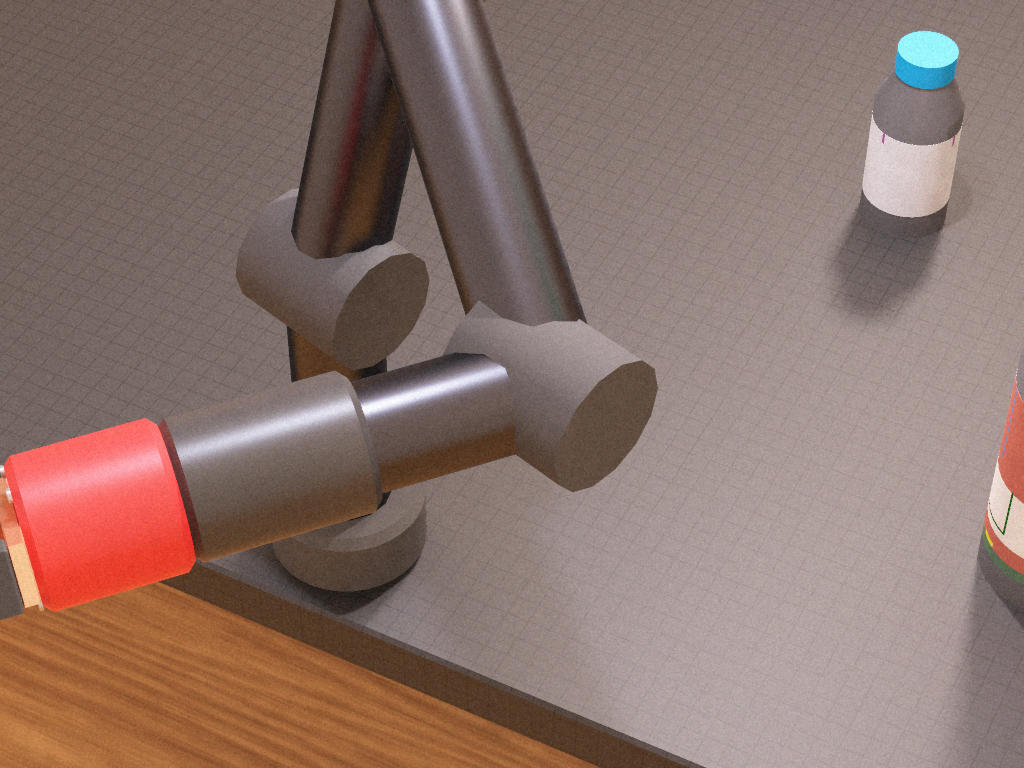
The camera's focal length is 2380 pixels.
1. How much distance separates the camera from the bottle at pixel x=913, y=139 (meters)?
Approx. 1.19 m.
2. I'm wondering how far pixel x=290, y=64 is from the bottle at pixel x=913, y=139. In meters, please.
Approx. 0.36 m.
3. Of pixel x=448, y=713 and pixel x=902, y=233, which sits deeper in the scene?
Pixel x=448, y=713.
